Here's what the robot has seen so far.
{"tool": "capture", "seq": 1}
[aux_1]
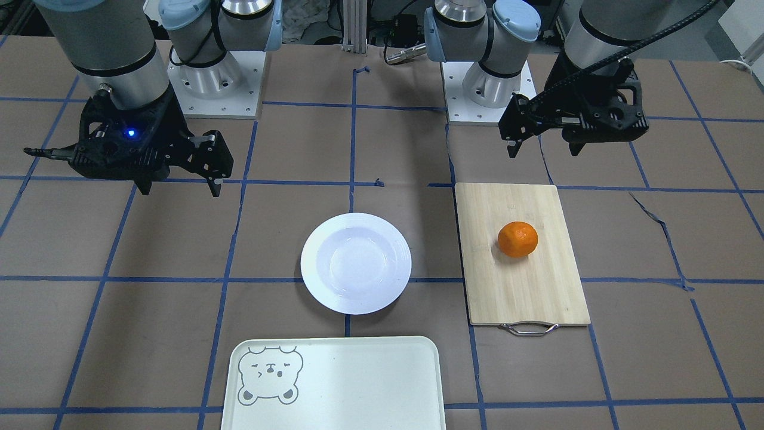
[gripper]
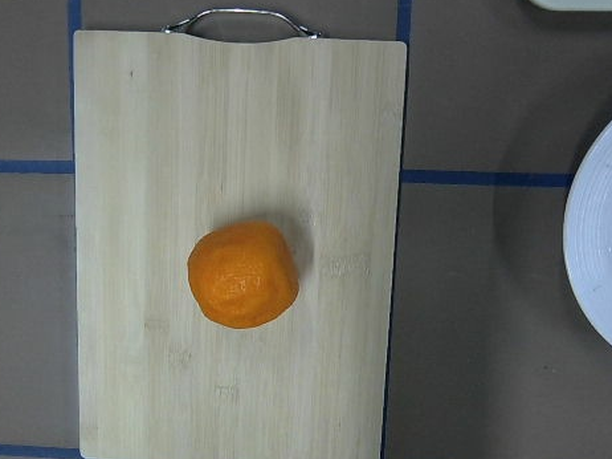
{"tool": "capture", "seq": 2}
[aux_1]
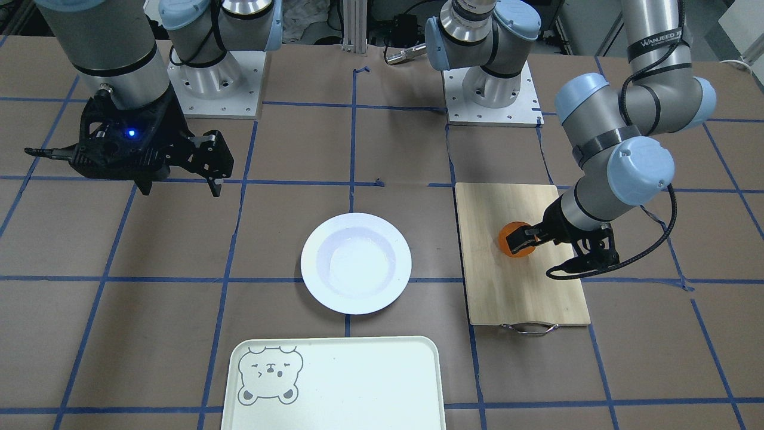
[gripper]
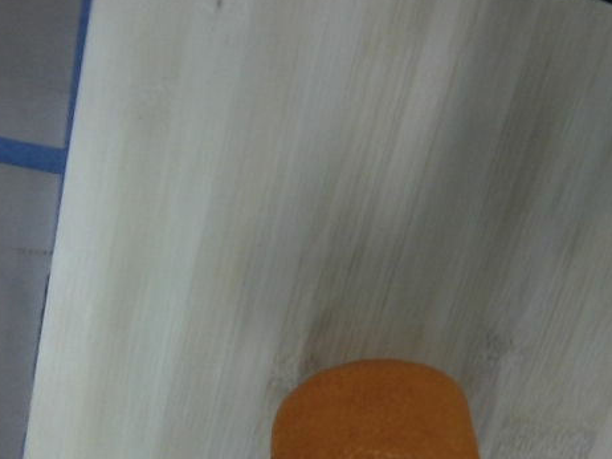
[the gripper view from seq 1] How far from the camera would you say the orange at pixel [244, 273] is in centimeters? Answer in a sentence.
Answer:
That's 40.1cm.
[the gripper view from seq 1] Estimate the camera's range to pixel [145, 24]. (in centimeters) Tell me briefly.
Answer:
Close to 46.3cm.
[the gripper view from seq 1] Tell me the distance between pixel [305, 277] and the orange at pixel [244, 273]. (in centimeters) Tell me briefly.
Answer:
approx 8.1cm
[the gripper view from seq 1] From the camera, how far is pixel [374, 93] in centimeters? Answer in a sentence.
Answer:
It's about 45.5cm away.
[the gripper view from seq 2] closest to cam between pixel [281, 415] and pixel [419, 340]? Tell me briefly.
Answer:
Should be pixel [281, 415].
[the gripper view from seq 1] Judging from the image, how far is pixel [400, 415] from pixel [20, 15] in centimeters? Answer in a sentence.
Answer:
I'd say 42.5cm.
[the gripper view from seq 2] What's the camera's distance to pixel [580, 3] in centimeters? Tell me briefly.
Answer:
About 21.5cm from the camera.
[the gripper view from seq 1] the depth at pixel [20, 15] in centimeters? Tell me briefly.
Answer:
About 46.6cm.
